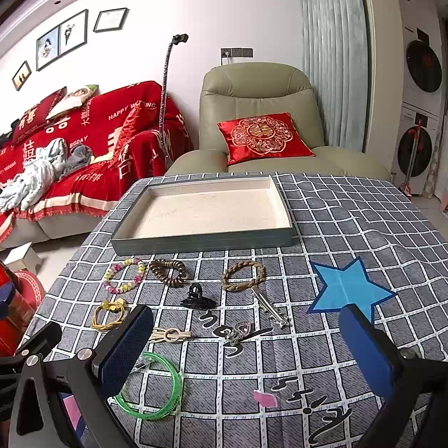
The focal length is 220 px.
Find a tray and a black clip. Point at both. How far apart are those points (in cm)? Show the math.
Tray: at (234, 212), depth ≈ 41.4 cm
Black clip: at (196, 300), depth ≈ 24.2 cm
Offset across the image ≈ 13.0 cm
Depth offset = 41.4 − 24.2 = 17.2 cm
Total distance = √(offset across the image² + depth offset²) = √(13.0² + 17.2²) = 21.6 cm
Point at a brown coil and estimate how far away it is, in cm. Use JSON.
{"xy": [158, 267], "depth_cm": 30.5}
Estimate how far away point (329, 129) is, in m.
1.231
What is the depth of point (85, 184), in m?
0.936
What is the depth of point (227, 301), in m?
0.260
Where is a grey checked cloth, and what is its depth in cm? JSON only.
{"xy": [343, 218], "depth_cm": 39.0}
